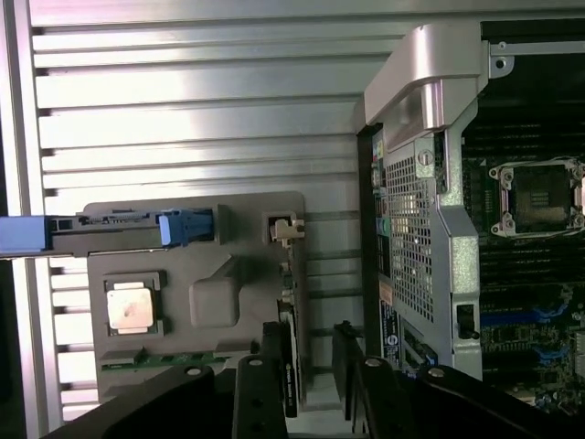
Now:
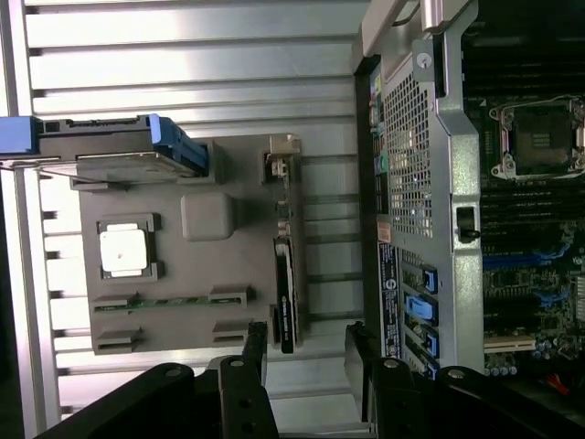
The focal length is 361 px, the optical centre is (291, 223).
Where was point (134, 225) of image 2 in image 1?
[141, 284]
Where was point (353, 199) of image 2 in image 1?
[355, 255]
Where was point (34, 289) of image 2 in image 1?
[41, 343]
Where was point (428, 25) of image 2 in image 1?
[429, 125]
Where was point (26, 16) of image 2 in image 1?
[36, 79]
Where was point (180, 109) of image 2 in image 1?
[186, 167]
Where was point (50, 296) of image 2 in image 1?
[58, 350]
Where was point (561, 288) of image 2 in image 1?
[560, 343]
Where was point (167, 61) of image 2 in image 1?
[173, 120]
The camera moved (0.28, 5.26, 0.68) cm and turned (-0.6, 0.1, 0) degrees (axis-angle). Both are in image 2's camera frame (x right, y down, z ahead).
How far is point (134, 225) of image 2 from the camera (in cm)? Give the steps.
In image 1: (141, 284)
Lens distortion: small
Without the rotation = (141, 284) rotated by (0.6, -0.1, 0) degrees = (141, 280)
Parallax in y = 280 - 225 = 55 px
Pixels from centre = 280 - 223 = 57 px
Depth = (focal length · move down - pixels from centre · move ahead) / parallax = (361 · 5.26 - 57 · 0.68) / 55 = (1898.86 - 38.76) / 55 = 1860.1 / 55 = 33.8 cm
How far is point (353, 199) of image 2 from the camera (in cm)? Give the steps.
In image 1: (355, 255)
Lens distortion: small
Without the rotation = (355, 255) rotated by (0.6, -0.1, 0) degrees = (354, 251)
Parallax in y = 251 - 199 = 52 px
Pixels from centre = 251 - 223 = 28 px
Depth = (focal length · move down - pixels from centre · move ahead) / parallax = (361 · 5.26 - 28 · 0.68) / 52 = (1898.86 - 19.04) / 52 = 1879.82 / 52 = 36.2 cm
